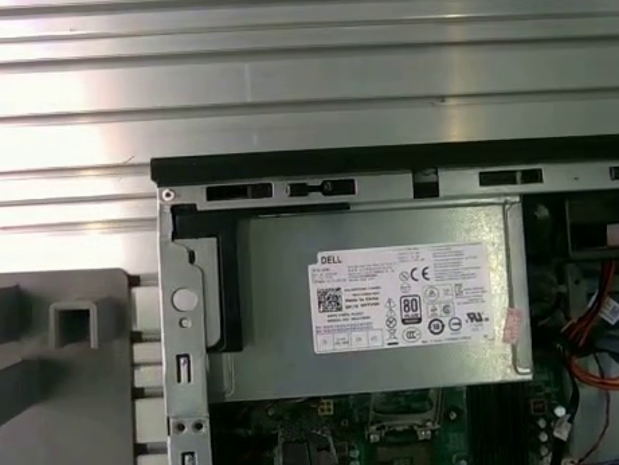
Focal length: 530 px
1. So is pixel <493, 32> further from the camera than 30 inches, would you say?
no
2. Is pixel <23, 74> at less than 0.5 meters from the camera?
yes
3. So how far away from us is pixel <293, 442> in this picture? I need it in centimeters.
Close to 14.9 centimeters.
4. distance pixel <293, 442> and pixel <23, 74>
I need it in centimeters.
34.4 centimeters or so.
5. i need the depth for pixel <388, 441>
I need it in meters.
It's 0.362 meters away.
